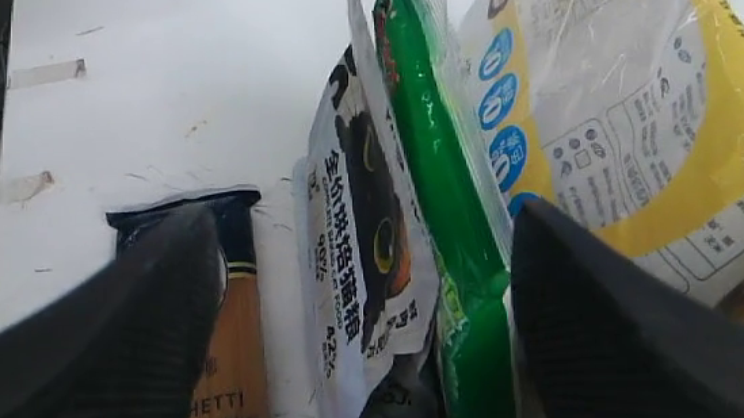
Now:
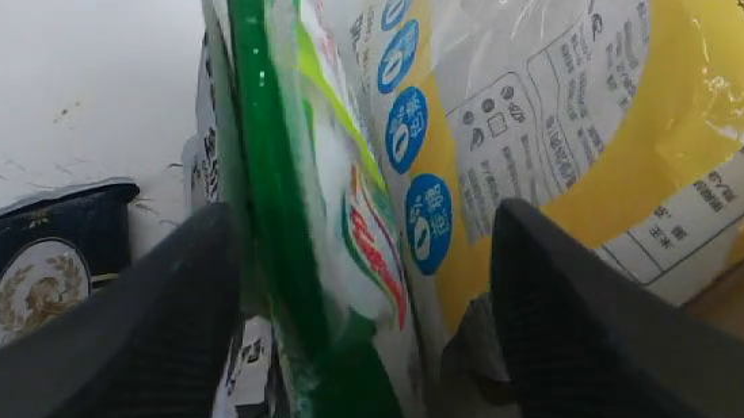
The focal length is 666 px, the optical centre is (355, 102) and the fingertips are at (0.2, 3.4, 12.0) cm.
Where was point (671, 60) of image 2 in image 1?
[721, 118]
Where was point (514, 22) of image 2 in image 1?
[597, 81]
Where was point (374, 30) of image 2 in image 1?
[472, 79]
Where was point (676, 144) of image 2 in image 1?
[725, 174]
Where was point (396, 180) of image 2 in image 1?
[500, 196]
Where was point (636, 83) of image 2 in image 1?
[695, 131]
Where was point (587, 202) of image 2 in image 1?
[656, 216]
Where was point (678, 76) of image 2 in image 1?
[726, 128]
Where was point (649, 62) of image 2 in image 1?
[705, 118]
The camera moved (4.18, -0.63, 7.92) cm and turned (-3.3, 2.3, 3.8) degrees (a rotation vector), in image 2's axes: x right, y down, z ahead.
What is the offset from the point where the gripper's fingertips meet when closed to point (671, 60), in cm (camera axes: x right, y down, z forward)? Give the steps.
Same point in image 1: (721, 118)
Lens distortion: small, but the shift is too small to rely on once the turn is undone
Depth ≈ 15.5 cm
Right of the camera = (x − centre x) × depth ÷ focal length = (671 − 355) × 15.5 ÷ 666 = 7.4 cm
Down from the camera = (y − centre y) × depth ÷ focal length = (60 − 102) × 15.5 ÷ 666 = -1.0 cm
From the fingertips = (right, down, depth) − fingertips = (7.4, -1.0, 15.5) − (0.2, 3.4, 12.0) = (7.2, -4.4, 3.5) cm
Between the fingers? no
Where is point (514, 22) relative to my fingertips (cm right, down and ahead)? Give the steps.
Same point in image 1: (597, 81)
Lens distortion: small
With the camera's turn undone = (597, 81) rotated by (3.3, -2.3, -3.8) degrees = (565, 28)
Parallax in x = 565 − 514 = 51 px
Pixels from centre = 565 − 355 = 210 px
Depth = (focal length × move right − pixels from centre × move ahead) ÷ parallax = (666 × 4.18 − 210 × 7.92) ÷ 51 = (2783.88 − 1663.2) ÷ 51 = 1120.68 ÷ 51 = 22.0 cm
Right of the camera = (x − centre x) × depth ÷ focal length = (514 − 355) × 22.0 ÷ 666 = 5.3 cm
Down from the camera = (y − centre y) × depth ÷ focal length = (22 − 102) × 22.0 ÷ 666 = -2.6 cm
From the fingertips = (right, down, depth) − fingertips = (5.3, -2.6, 22.0) − (0.2, 3.4, 12.0) = (5.1, -6.0, 10.0) cm
Between the fingers? no
